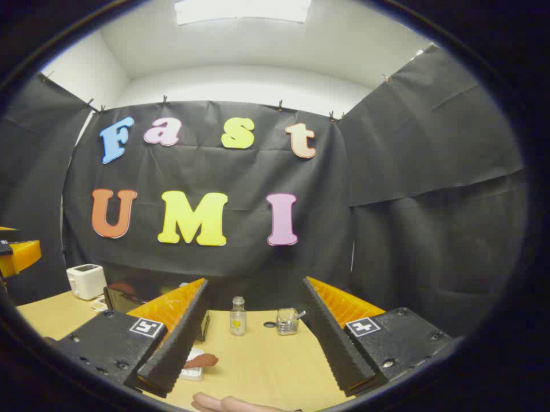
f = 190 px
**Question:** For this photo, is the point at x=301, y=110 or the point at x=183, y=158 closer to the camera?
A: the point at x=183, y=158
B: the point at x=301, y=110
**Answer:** A: the point at x=183, y=158

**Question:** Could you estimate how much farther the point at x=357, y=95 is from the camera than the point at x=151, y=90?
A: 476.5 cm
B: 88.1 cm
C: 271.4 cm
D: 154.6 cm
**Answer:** B: 88.1 cm

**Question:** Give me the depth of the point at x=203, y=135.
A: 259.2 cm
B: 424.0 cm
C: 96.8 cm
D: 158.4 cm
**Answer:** C: 96.8 cm

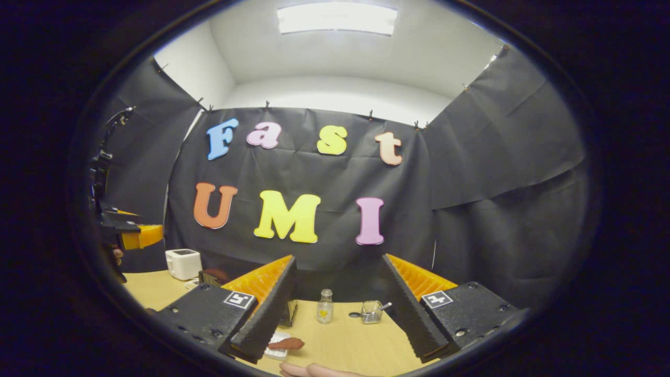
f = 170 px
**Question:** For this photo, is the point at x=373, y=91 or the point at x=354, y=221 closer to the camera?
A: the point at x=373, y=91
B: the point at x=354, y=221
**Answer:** B: the point at x=354, y=221

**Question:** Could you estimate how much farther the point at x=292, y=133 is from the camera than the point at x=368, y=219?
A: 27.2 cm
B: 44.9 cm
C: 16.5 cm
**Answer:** C: 16.5 cm

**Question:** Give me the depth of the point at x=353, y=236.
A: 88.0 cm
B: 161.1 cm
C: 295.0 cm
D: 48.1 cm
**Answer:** A: 88.0 cm

